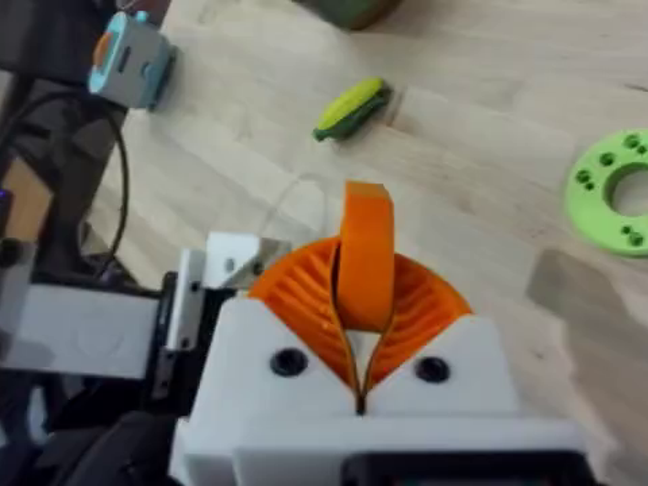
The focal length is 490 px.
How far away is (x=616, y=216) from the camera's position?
327 mm

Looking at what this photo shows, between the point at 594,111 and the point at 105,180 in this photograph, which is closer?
the point at 594,111

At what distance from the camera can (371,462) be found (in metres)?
0.10

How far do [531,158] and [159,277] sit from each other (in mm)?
549

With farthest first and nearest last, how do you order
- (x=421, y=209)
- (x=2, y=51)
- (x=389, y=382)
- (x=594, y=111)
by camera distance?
(x=2, y=51)
(x=421, y=209)
(x=594, y=111)
(x=389, y=382)

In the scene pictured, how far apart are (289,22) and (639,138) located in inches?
18.16

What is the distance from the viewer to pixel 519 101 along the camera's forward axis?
1.343 ft

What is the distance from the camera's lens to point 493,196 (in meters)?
0.41

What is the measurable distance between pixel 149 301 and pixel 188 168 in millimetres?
422

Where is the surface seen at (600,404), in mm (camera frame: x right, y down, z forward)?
(190, 111, 332)

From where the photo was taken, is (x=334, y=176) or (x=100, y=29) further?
(x=100, y=29)

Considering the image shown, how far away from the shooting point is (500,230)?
0.40 meters

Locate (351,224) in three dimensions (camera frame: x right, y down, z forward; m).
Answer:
(0.010, -0.007, 0.181)

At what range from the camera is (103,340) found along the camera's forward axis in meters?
0.34

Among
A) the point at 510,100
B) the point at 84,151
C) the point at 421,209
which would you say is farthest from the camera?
the point at 84,151

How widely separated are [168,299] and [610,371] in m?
0.31

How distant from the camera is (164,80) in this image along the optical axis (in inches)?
33.15

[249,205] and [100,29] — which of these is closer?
[249,205]

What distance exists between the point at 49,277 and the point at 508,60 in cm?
39.7

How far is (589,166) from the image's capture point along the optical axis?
344mm

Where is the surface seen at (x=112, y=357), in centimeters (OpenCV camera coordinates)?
(-14.4, 7.8, 34.5)

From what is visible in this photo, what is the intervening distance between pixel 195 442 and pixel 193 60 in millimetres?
769

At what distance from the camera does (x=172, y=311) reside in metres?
0.35
